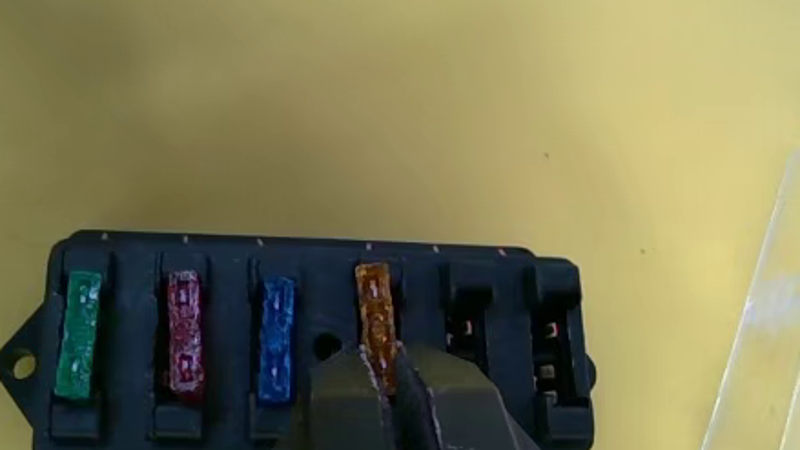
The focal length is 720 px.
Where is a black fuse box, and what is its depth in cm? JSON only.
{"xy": [130, 447], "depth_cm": 11.4}
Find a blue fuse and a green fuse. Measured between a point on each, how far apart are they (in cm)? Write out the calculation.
Blue fuse: at (276, 365), depth ≈ 11.9 cm
Green fuse: at (73, 372), depth ≈ 11.2 cm
Difference in the image plane ≈ 3.1 cm
Depth difference = 11.9 - 11.2 = 0.7 cm
Straight-line distance = √(difference in the image plane² + depth difference²) = √(3.1² + 0.7²) = 3.2 cm
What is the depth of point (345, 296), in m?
0.13
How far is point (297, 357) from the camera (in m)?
0.12
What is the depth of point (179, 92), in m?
0.15
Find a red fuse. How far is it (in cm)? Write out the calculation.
Position in the image: (186, 368)
Edge pixels: (186, 272), (186, 399)
Span in pixels = 399 - 272 = 127 px
Physical span ≈ 2.1 cm
Depth = focal length × physical span / span in pixels = 720 × 2.1 / 127 = 11.9 cm
